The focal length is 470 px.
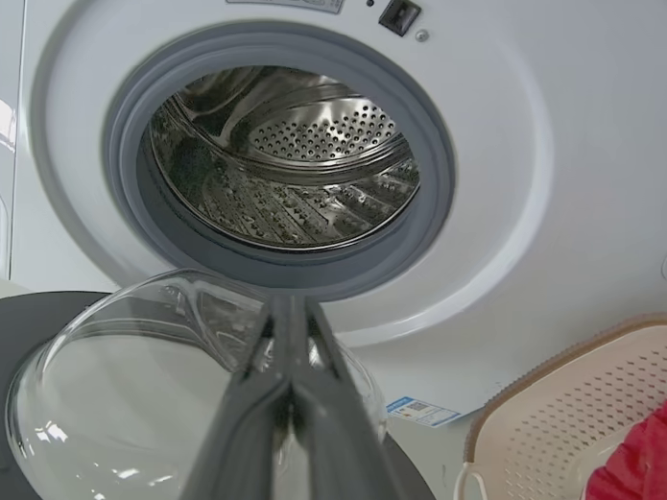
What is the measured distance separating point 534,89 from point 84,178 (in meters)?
0.417

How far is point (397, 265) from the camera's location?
54.4cm

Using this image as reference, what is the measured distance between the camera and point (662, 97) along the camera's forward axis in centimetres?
37.3

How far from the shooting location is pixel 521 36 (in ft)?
1.124

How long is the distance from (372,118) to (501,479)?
0.578m

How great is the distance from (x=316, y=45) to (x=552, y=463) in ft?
1.841

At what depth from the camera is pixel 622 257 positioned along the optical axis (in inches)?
19.54

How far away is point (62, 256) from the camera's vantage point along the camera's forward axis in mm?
538

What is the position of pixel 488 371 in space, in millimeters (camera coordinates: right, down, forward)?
(212, 170, 673)

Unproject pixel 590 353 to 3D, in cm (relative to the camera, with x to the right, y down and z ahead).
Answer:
(26.4, 10.8, 51.2)

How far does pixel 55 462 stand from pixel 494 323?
488 millimetres

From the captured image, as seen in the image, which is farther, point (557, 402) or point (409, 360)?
point (409, 360)

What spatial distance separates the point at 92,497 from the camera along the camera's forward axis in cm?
23.8

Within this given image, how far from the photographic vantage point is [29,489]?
0.784ft

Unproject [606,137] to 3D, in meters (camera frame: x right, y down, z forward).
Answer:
(0.210, -0.087, 0.397)

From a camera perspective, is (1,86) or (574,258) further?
(574,258)

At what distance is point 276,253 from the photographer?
0.640 meters

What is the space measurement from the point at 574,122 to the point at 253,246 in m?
0.392

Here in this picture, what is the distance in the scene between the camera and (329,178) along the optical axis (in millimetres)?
902

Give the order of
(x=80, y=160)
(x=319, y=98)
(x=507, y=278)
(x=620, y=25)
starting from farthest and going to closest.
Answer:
(x=319, y=98) > (x=507, y=278) > (x=80, y=160) > (x=620, y=25)

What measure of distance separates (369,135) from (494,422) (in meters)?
0.509

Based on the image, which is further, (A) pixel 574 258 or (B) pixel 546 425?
(B) pixel 546 425

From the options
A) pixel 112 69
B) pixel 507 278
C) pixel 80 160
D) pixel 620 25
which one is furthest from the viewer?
pixel 507 278
